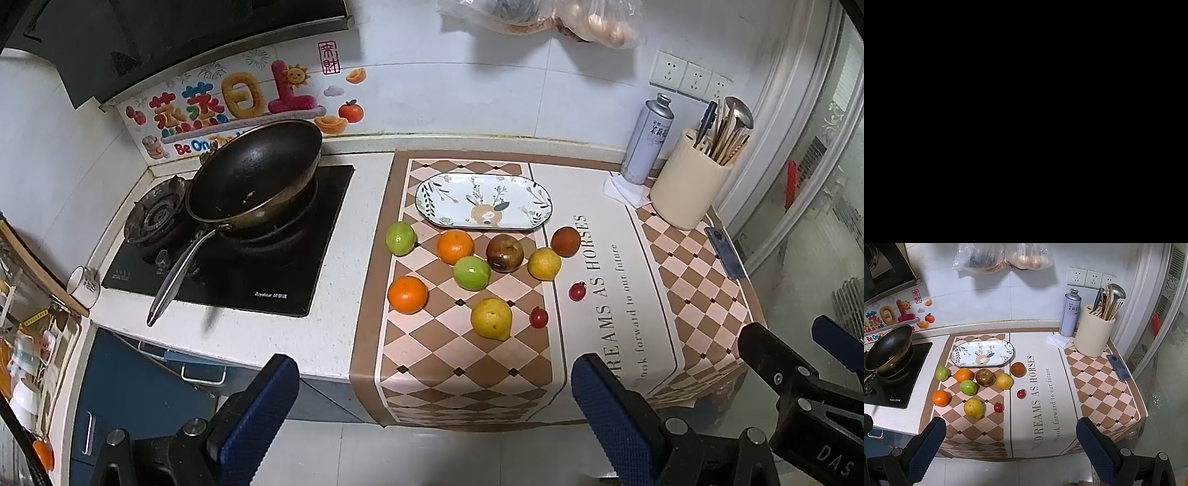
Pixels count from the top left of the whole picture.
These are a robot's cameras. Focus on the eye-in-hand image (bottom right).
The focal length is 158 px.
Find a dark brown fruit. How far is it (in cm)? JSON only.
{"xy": [984, 376], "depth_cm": 54.3}
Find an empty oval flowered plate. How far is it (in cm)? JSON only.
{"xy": [983, 353], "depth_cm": 68.2}
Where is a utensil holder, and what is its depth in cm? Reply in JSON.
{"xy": [1095, 337], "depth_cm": 57.0}
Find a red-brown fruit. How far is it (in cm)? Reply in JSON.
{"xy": [1017, 369], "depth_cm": 57.3}
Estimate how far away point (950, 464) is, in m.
1.046
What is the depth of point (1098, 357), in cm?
65.0
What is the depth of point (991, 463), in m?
1.054
